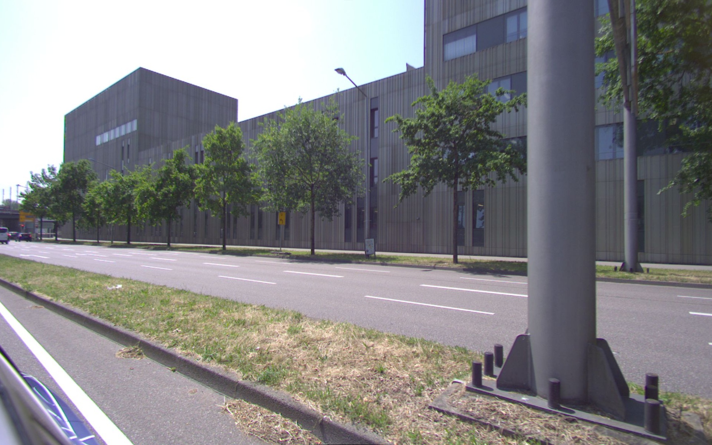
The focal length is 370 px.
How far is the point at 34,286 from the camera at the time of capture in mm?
8693

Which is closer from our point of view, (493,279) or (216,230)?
(493,279)

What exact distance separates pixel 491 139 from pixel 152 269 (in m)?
15.5

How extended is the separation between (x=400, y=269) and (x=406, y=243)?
10.3 m

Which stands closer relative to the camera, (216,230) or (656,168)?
(656,168)

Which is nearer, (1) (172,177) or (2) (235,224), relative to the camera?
(1) (172,177)

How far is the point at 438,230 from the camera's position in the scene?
26.0 metres

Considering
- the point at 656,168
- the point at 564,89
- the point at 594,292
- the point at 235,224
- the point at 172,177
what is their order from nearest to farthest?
1. the point at 564,89
2. the point at 594,292
3. the point at 656,168
4. the point at 172,177
5. the point at 235,224

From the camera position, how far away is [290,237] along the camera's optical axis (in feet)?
117

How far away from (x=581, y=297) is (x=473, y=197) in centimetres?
1628

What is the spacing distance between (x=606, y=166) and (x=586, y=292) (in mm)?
13570

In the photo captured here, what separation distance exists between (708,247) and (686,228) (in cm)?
118

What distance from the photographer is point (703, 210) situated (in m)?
17.6

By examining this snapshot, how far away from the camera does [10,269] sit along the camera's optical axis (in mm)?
12291

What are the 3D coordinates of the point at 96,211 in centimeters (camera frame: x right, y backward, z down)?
(-3386, -4940, -119)

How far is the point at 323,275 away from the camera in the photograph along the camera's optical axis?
43.7 feet

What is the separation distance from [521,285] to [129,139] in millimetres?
65902

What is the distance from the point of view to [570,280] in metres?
12.8

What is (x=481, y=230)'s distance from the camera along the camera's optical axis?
24172 millimetres

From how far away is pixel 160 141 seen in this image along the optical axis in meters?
60.9

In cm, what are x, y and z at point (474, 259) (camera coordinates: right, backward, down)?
(700, -2095, 207)

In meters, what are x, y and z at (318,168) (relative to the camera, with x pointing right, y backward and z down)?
(-2.26, -25.98, -3.60)

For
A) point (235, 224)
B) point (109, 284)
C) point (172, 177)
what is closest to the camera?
point (109, 284)
